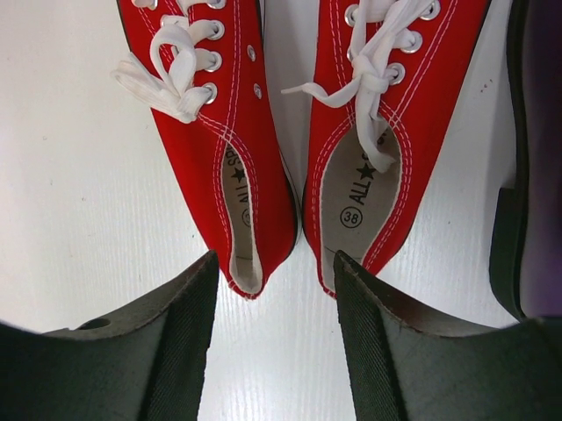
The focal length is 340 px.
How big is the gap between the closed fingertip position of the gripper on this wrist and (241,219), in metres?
0.041

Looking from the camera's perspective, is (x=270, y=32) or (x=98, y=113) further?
(x=98, y=113)

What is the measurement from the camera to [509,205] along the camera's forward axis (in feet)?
0.630

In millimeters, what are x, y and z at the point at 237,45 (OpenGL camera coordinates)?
(-20, 80, -164)

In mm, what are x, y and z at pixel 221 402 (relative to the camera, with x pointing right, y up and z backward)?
(-46, -153, -273)

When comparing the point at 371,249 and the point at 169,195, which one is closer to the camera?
the point at 371,249

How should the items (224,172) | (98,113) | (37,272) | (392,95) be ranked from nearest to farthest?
1. (392,95)
2. (224,172)
3. (98,113)
4. (37,272)

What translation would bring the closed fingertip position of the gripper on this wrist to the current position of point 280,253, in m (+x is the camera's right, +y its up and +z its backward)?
(0.003, -0.003, -0.044)

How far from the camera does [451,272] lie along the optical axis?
218 mm

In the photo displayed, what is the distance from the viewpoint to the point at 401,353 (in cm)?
6.7

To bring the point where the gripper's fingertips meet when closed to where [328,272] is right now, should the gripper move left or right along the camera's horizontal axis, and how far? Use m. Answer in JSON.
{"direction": "right", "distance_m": 0.025}

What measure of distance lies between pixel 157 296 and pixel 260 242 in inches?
3.17

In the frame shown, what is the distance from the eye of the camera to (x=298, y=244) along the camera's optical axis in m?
0.234

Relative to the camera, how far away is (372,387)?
89 mm

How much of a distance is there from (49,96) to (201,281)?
22.3 cm

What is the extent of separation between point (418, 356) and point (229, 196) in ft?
0.460

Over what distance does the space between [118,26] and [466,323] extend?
0.866ft

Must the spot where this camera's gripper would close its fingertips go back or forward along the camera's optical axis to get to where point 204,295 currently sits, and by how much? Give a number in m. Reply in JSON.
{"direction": "back", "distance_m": 0.029}

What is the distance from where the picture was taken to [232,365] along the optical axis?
0.865 feet

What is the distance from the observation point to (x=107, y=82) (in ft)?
0.782

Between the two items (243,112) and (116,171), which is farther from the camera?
(116,171)

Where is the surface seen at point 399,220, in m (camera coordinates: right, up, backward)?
(0.057, -0.004, -0.161)

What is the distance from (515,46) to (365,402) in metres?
0.194

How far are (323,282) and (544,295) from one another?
3.98 inches

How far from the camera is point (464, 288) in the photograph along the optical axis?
218 millimetres

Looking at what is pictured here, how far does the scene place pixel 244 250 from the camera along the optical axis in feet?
0.579

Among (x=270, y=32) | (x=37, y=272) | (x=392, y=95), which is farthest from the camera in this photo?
(x=37, y=272)
